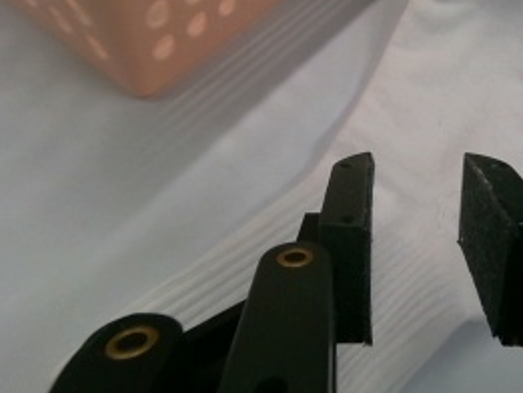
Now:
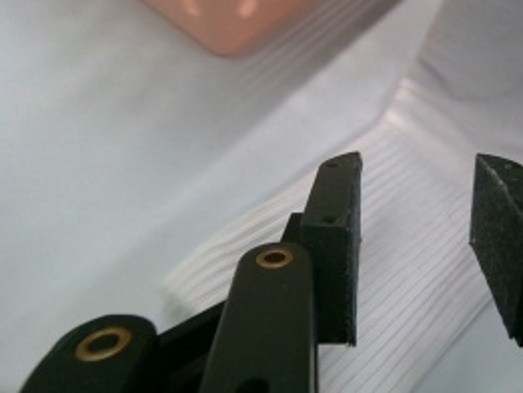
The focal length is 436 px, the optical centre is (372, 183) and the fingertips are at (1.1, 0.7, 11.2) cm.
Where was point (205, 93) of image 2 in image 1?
[124, 139]
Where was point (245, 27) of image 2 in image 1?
[166, 67]
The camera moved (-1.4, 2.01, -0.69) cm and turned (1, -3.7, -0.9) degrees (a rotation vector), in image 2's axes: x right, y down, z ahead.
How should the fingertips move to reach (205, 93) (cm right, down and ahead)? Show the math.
Match in image 1: (124, 139)
Lens distortion: small
With the camera's turn undone = (124, 139) rotated by (-1, 3.7, 0.9) degrees = (161, 144)
Shift in y = 144 - 93 = 51 px
Pixels from centre = 144 - 183 = -39 px
Depth = (focal length · move down - pixels from centre · move ahead) / shift = (436 · 2.01 - (-39) · (-0.69)) / 51 = (876.36 - 26.91) / 51 = 849.45 / 51 = 16.7 cm
Right of the camera = (x - centre x) · depth / focal length = (205 - 372) · 16.7 / 436 = -6.4 cm
Down from the camera = (y - centre y) · depth / focal length = (93 - 183) · 16.7 / 436 = -3.4 cm
Offset = (right, down, depth) - fingertips = (-6.4, -3.4, 16.7) - (1.1, 0.7, 11.2) = (-7.5, -4.1, 5.5) cm
Between the fingers? no
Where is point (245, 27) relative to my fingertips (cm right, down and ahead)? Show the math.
Match in image 1: (166, 67)
Lens distortion: small
With the camera's turn undone = (166, 67) rotated by (-1, 3.7, 0.9) degrees = (202, 75)
Shift in y = 75 - 27 = 48 px
Pixels from centre = 75 - 183 = -108 px
Depth = (focal length · move down - pixels from centre · move ahead) / shift = (436 · 2.01 - (-108) · (-0.69)) / 48 = (876.36 - 74.52) / 48 = 801.84 / 48 = 16.7 cm
Right of the camera = (x - centre x) · depth / focal length = (245 - 372) · 16.7 / 436 = -4.9 cm
Down from the camera = (y - centre y) · depth / focal length = (27 - 183) · 16.7 / 436 = -6.0 cm
Offset = (right, down, depth) - fingertips = (-4.9, -6.0, 16.7) - (1.1, 0.7, 11.2) = (-6.0, -6.7, 5.5) cm
Between the fingers? no
